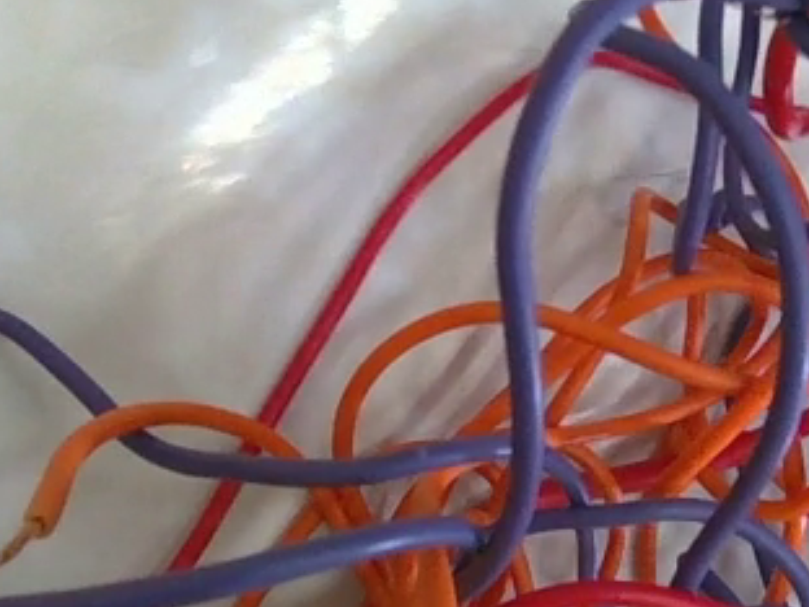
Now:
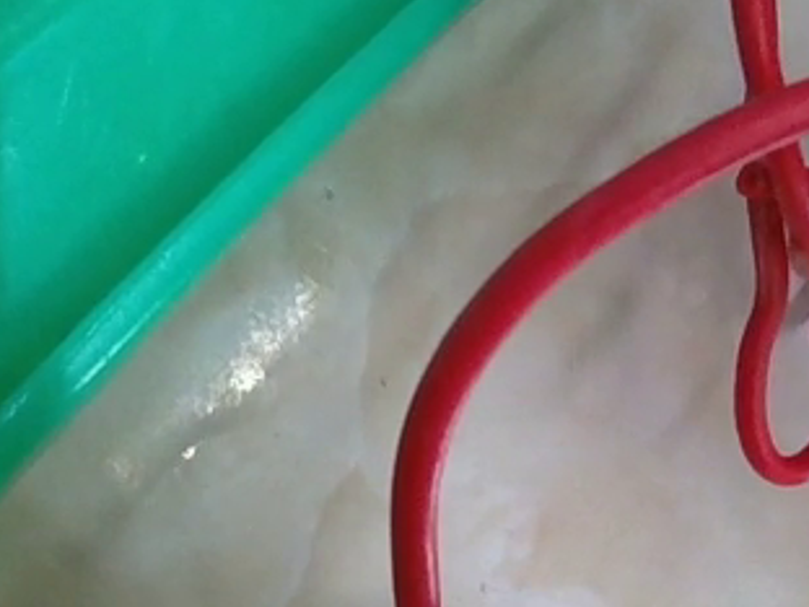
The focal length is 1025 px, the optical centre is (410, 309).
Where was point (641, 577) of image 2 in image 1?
out of view
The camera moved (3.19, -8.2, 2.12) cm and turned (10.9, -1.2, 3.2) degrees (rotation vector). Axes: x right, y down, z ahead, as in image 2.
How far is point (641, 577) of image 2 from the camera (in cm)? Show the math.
Match in image 1: out of view, so can't triangulate
Depth by eye ≈ 11.8 cm
